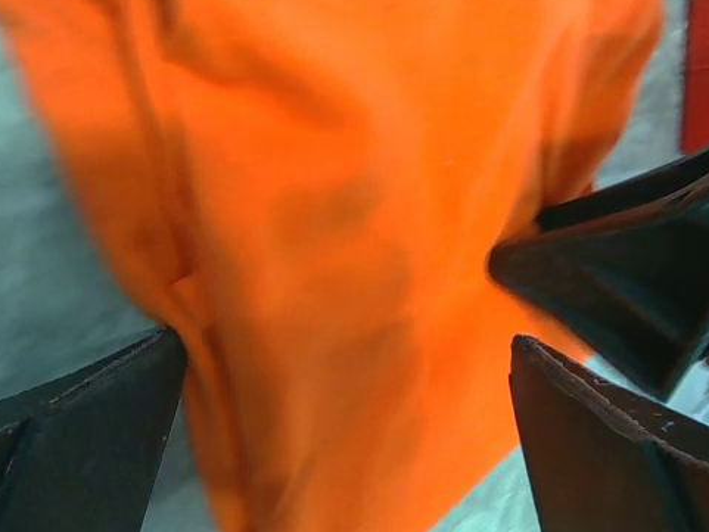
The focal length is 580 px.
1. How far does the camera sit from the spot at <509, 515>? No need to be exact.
0.29 m
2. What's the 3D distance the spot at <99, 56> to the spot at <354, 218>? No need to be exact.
0.07 m
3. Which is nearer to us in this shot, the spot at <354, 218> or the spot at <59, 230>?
the spot at <59, 230>
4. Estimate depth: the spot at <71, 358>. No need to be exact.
0.14 m
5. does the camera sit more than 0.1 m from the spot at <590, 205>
yep
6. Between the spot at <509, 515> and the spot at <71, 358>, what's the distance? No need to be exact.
0.24 m
